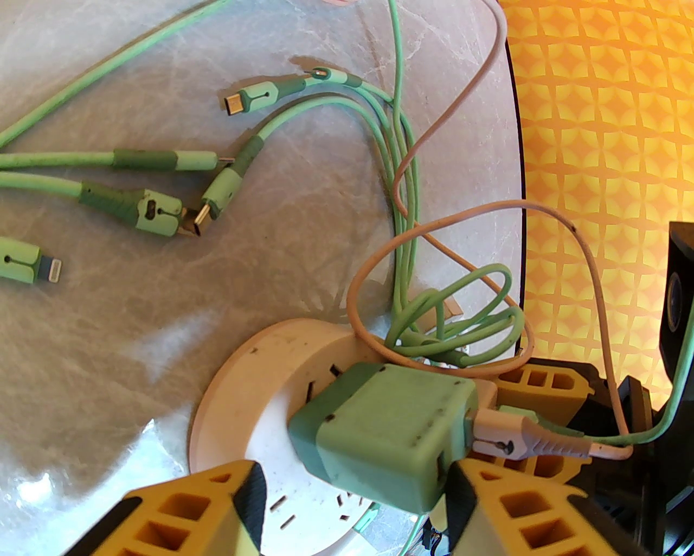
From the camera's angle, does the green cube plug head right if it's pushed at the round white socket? no
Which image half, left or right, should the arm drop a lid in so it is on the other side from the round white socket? right
